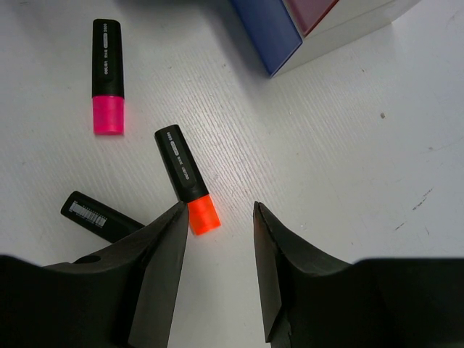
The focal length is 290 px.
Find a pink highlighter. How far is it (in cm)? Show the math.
Position in the image: (106, 47)
Endpoints: (108, 19), (108, 134)
Apparent size = 134 - 19 = 115 px
Physical size ≈ 10.6 cm
Depth = focal length × physical size / apparent size = 290 × 10.6 / 115 = 26.7 cm
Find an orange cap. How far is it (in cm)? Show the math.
Position in the image: (205, 220)
Endpoints: (195, 200), (208, 231)
Apparent size = √((208 - 195)² + (231 - 200)²) = 34 px
Physical size ≈ 3.1 cm
Depth = focal length × physical size / apparent size = 290 × 3.1 / 34 = 26.4 cm
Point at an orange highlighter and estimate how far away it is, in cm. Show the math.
Position in the image: (187, 181)
Endpoints: (164, 128), (209, 230)
Apparent size = √((209 - 164)² + (230 - 128)²) = 111 px
Physical size ≈ 10.4 cm
Depth = focal length × physical size / apparent size = 290 × 10.4 / 111 = 27.2 cm
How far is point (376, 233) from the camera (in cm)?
31.4
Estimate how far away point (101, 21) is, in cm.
25.6
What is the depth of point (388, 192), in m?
0.319
